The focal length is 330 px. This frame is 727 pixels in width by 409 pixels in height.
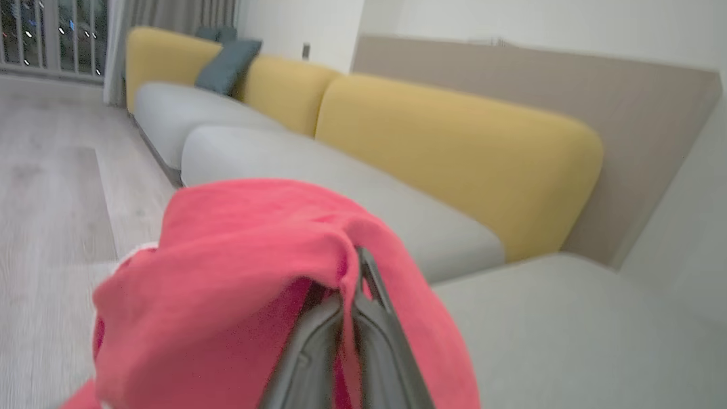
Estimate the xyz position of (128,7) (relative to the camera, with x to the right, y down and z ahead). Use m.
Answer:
(-2.125, -1.792, 2.894)

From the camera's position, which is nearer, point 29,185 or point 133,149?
point 29,185

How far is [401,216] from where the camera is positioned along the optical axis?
796 millimetres

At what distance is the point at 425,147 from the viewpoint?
1.197m

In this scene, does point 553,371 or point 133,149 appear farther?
point 133,149

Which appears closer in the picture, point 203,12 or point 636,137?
point 636,137

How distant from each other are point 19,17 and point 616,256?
176.11 inches

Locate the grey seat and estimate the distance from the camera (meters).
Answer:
(589, 354), 0.460 meters

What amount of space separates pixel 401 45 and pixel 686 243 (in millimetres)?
1431

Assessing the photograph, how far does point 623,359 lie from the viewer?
1.533 ft

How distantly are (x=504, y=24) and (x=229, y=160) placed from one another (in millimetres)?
1496

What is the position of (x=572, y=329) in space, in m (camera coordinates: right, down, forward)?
(0.310, 0.186, 0.514)

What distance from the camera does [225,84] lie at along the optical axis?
221.9 cm

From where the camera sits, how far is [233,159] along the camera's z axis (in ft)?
3.295

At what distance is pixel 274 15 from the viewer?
9.176 ft

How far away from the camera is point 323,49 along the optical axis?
2.294 metres

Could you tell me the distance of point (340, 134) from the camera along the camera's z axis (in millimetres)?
1587

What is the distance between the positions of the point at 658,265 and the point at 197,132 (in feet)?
5.492

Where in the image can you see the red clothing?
(231, 286)
